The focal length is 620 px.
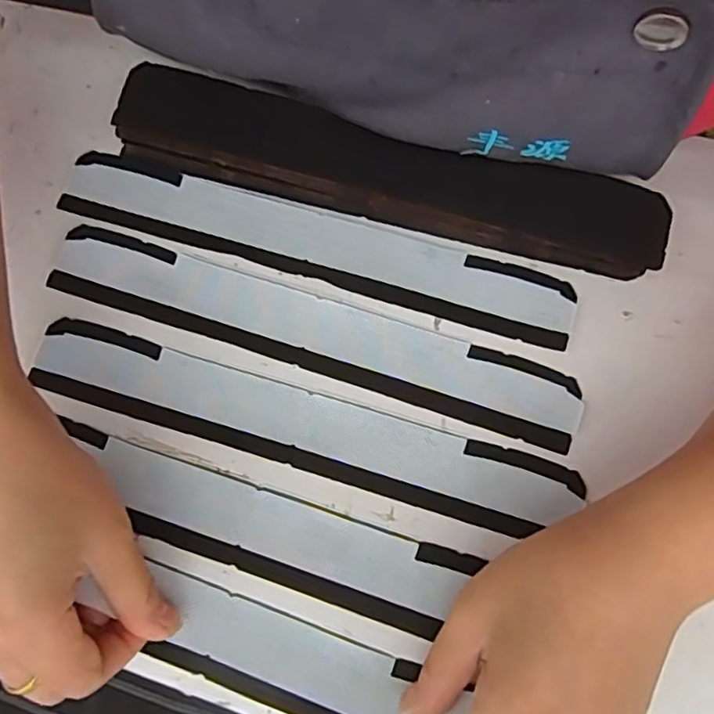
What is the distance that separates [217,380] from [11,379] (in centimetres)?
9.1

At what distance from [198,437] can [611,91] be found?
218 millimetres

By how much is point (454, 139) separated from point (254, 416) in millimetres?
150

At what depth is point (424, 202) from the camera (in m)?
0.289

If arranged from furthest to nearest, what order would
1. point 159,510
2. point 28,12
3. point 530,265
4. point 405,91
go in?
point 28,12, point 530,265, point 159,510, point 405,91

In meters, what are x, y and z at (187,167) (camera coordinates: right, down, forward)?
(-0.087, -0.097, 0.318)

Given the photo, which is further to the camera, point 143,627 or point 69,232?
point 69,232

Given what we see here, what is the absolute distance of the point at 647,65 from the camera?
0.194m

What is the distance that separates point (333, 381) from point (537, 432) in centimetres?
9.7

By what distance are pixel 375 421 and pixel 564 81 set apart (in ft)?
0.524

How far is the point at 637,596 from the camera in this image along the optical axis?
204mm

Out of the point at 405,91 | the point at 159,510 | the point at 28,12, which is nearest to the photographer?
the point at 405,91

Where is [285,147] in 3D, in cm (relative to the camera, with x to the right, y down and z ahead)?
(-3.3, -9.8, 29.0)

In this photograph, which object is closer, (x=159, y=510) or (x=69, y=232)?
(x=159, y=510)

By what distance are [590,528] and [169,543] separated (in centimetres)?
17.5

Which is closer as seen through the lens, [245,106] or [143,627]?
[143,627]

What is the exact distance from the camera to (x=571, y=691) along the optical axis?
197 millimetres

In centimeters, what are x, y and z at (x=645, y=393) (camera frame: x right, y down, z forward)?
(13.3, 1.7, 28.7)

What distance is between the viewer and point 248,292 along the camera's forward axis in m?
0.309

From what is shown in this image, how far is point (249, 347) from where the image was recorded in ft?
0.987

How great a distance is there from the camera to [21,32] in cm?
34.3

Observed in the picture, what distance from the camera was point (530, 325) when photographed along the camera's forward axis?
29.7 centimetres

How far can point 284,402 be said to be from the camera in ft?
0.953
